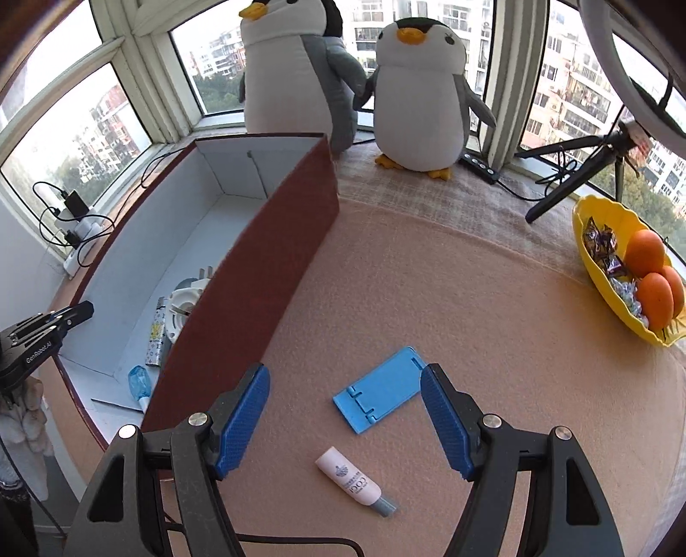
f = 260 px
- Point (401, 141) is how far from the camera? Use centimetres. Use a full sentence.
- Point (401, 141) appears at a camera distance of 28.2 cm.
- Give me the depth of the blue folding stand at (382, 390). Use centimetres. Use a full sentence.
- In this image, the depth of the blue folding stand at (382, 390) is roughly 20.1 cm.
- point (291, 92) vs the box at (257, 257), which is further away
Use a full sentence.
- Depth comparison of point (291, 92) and the box at (257, 257): the farther is point (291, 92).
- Pick the farther one: the small pink tube at (350, 476) or point (349, 162). Use a full sentence.
- In this photo, of the small pink tube at (350, 476) and point (349, 162), the more distant one is point (349, 162).
- Roughly how far is the small pink tube at (350, 476) from the blue folding stand at (382, 390) in the actual scene? Use centimetres. Use a full sentence.
- The 3D distance between the small pink tube at (350, 476) and the blue folding stand at (382, 390) comes to 7.3 cm.
- How far from the camera would you say point (431, 431) is? Use centimetres. Use a full sentence.
- The image puts point (431, 431) at a depth of 18.4 cm.
- Determine whether point (204, 334) or point (449, 82) is closer to the camera. Use a full sentence.
- Measured from the camera, the closer of point (204, 334) and point (449, 82) is point (204, 334).
